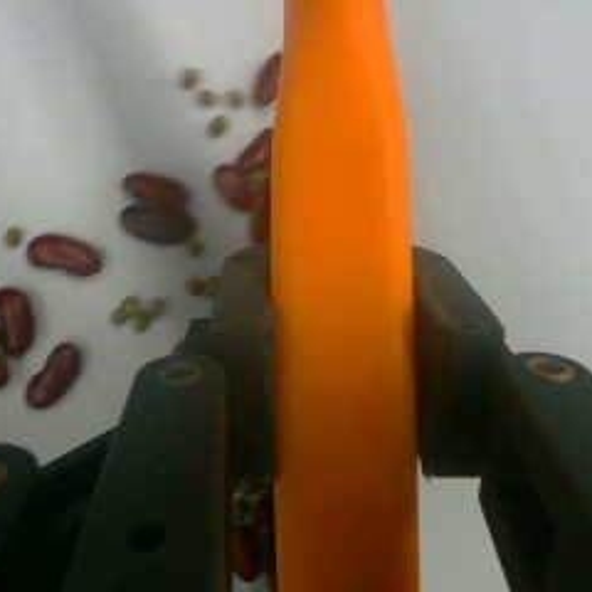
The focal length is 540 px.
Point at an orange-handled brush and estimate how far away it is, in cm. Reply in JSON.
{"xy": [344, 149], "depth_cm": 7.4}
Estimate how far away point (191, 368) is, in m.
0.07
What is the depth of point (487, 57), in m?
0.18
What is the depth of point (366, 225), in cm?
7.5
